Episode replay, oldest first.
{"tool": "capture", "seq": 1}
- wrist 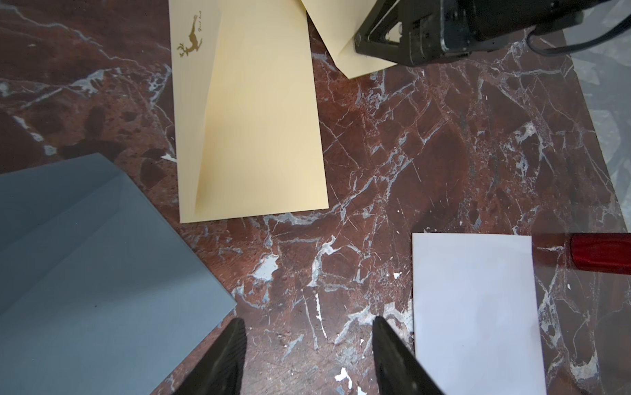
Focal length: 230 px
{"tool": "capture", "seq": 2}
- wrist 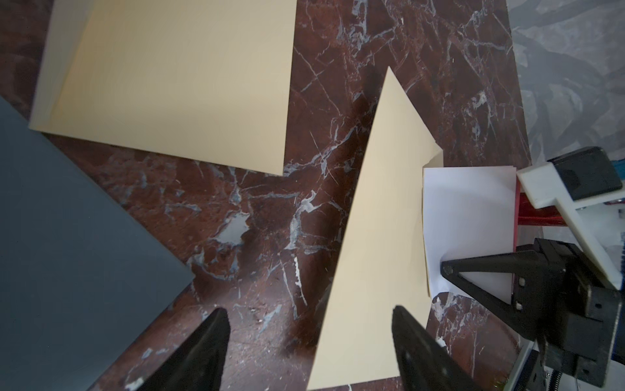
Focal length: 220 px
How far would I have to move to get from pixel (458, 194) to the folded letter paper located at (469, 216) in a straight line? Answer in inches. 0.9
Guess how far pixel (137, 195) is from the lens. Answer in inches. 4.1
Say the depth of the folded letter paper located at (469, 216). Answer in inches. 8.4
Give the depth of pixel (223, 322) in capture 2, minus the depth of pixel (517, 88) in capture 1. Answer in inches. -9.2
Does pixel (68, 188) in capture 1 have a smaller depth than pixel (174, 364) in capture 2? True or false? False.
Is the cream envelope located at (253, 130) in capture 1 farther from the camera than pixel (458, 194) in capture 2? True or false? False.
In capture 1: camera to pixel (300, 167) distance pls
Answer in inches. 7.5
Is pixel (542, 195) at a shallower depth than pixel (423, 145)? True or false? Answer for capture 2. True.
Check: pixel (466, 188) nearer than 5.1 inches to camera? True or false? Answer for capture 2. False.
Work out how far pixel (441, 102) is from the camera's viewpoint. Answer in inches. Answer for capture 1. 10.4
